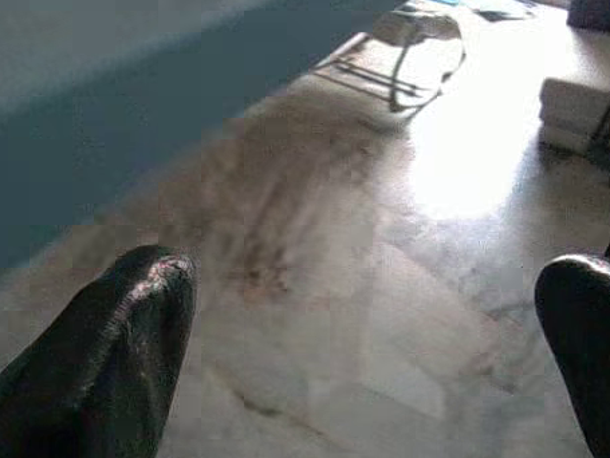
Input: Ranking the marble floor near (439, 326) and the point at (476, 244) by distance from the camera, which comes out farther?
Output: the point at (476, 244)
Input: What distance is the point at (416, 271) from the camera at?
Output: approx. 44.7 inches
Input: Compute the depth of the point at (290, 257) in camera coordinates.
Output: approx. 45.1 inches
Input: Find the distance between the point at (409, 320) and the camera.
Output: approx. 40.3 inches
Input: Could you estimate how far the point at (275, 297) is from the camera?
Output: approx. 41.4 inches
